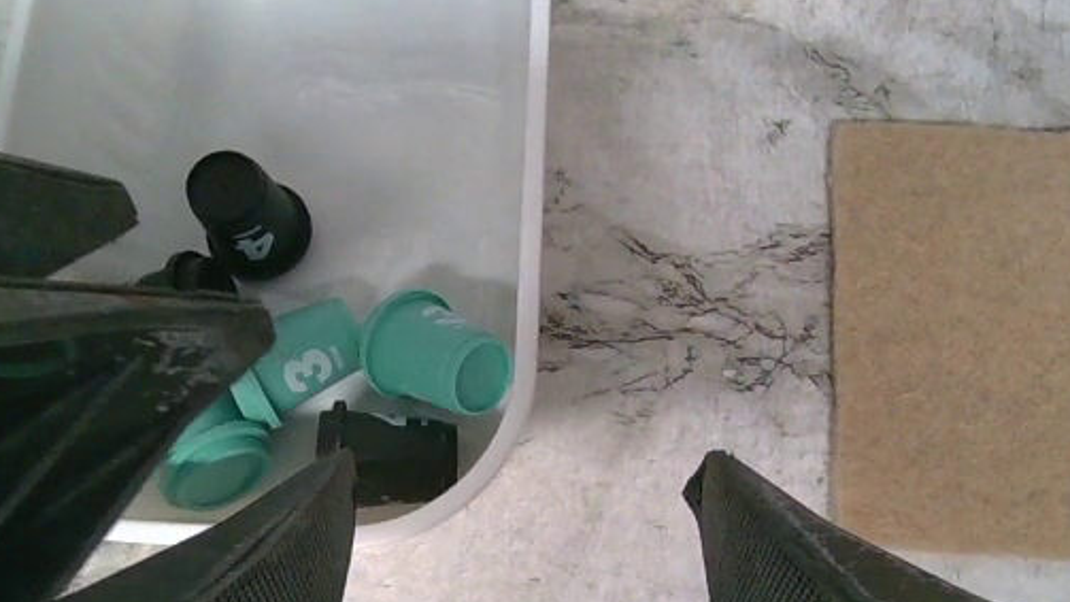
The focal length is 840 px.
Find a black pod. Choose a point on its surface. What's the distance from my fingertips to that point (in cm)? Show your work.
Where the fingertips would meet: pixel (507, 480), depth ≈ 14.9 cm
Black pod: pixel (258, 224), depth ≈ 26.5 cm
Ahead = object depth - fingertip depth = 26.5 - 14.9 = 11.6 cm
Right of the fingertips ≈ -8.4 cm
Down from the fingertips ≈ -6.7 cm
Distance = sqrt(ahead^2 + right^2 + down^2) = sqrt(11.6^2 + (-8.4)^2 + (-6.7)^2) = 15.8 cm
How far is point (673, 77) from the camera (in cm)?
31.1
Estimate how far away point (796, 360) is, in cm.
28.5
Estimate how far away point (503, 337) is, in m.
0.288
